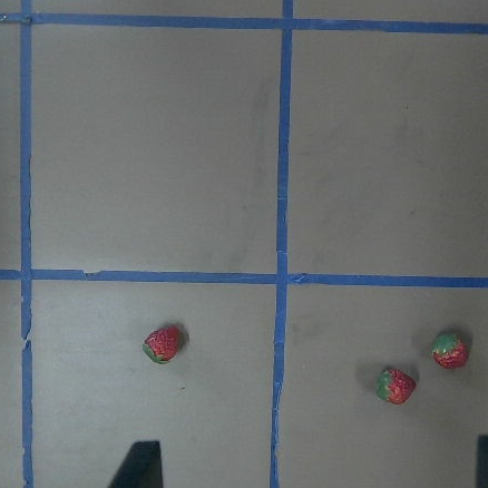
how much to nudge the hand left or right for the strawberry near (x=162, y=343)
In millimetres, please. 120 millimetres left.
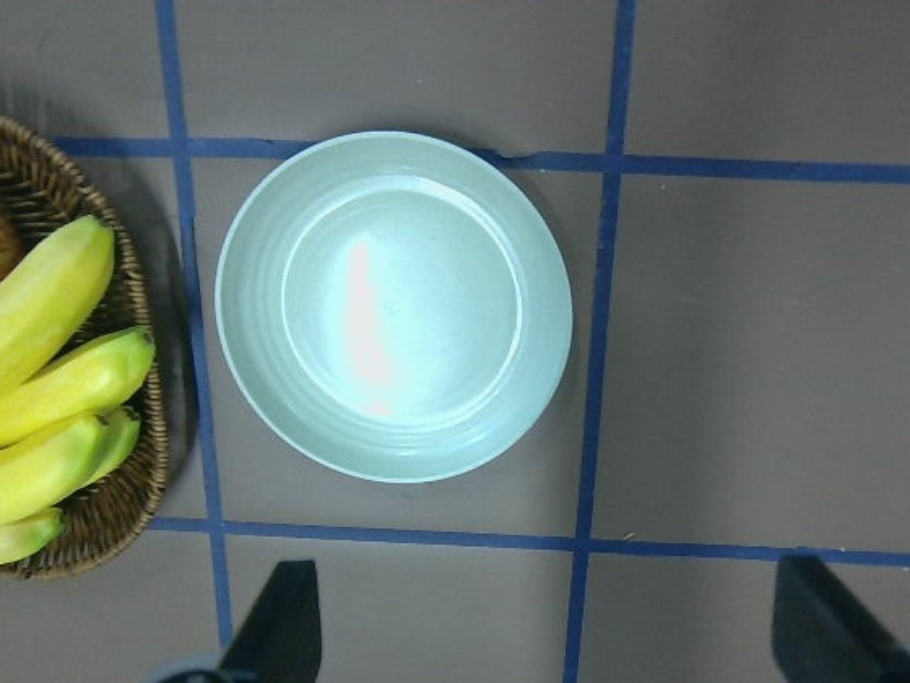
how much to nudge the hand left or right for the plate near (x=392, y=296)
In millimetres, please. 74 millimetres left.
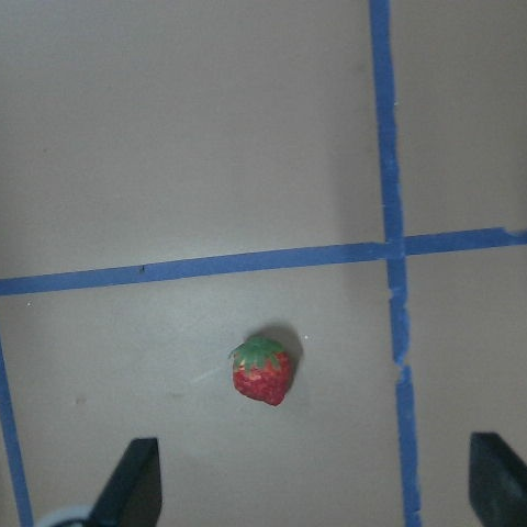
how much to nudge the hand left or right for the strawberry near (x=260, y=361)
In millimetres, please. 19 millimetres left.
